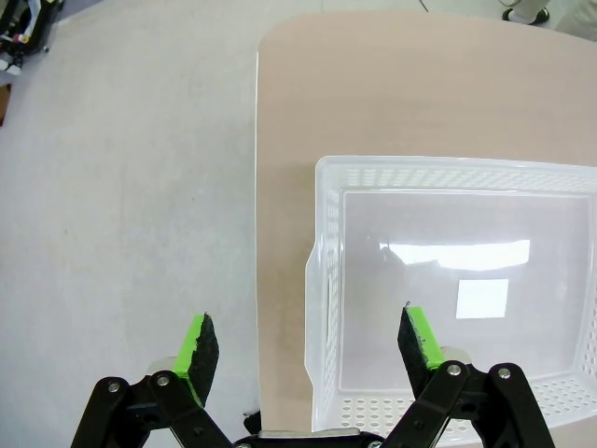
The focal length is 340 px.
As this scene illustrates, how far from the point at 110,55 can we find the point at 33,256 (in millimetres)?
1115

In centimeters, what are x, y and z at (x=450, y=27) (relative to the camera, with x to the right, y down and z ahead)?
(15.1, -19.9, 26.9)

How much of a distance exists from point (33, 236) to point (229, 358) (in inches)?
49.06

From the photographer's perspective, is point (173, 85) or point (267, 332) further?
point (173, 85)

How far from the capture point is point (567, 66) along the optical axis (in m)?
0.25

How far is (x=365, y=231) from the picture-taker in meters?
0.29

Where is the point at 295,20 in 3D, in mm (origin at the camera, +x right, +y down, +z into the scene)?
(-2, -210, 296)

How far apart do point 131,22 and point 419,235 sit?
1.71 m

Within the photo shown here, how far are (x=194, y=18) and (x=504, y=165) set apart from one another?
4.919ft

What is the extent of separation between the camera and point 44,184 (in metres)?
1.39

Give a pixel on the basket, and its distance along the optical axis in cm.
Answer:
[448,176], 23.8 cm

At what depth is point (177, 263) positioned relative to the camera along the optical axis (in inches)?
49.83

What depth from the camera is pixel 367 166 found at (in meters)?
0.22

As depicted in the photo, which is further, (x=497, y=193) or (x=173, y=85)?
(x=173, y=85)

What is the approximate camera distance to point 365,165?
0.22 meters

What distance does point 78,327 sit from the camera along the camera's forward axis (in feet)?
4.47

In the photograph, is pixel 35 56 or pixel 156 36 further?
pixel 35 56

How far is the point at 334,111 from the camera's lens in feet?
0.95
